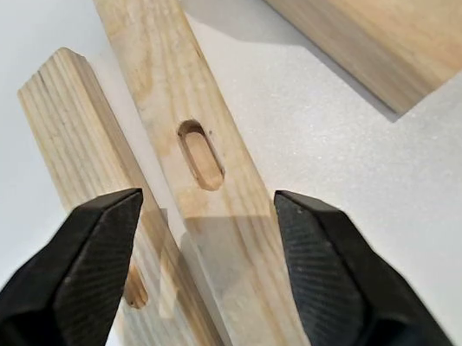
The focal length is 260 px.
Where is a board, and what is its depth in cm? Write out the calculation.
Pixel: (221, 195)
Edges: (172, 191), (251, 160)
Span in the image = √((251 - 172)² + (191 - 160)²) = 85 px
Physical span ≈ 3.6 cm
Depth = focal length × physical span / span in the image = 260 × 3.6 / 85 = 11.0 cm
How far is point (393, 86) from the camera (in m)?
0.097
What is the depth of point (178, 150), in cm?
11.3
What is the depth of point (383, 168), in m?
0.107
